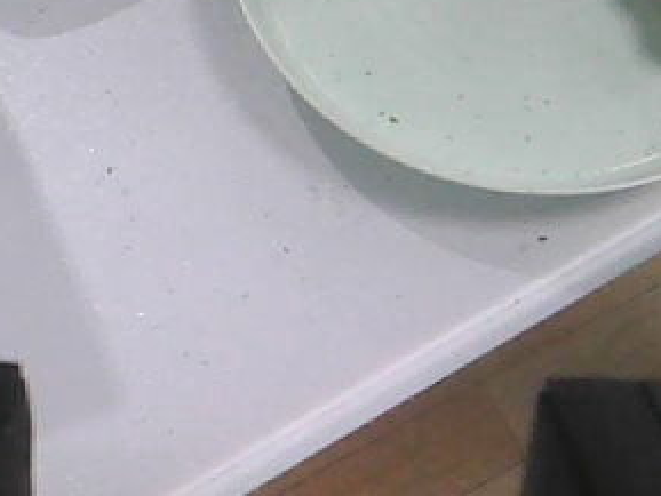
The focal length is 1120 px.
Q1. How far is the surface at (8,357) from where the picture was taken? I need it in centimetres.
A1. 31.1

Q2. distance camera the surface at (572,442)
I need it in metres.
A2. 0.100

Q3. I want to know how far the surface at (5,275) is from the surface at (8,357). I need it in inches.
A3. 0.9

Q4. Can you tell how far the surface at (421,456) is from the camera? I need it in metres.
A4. 1.058

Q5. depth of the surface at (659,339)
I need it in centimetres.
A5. 110.5

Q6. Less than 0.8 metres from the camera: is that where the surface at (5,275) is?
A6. Yes.

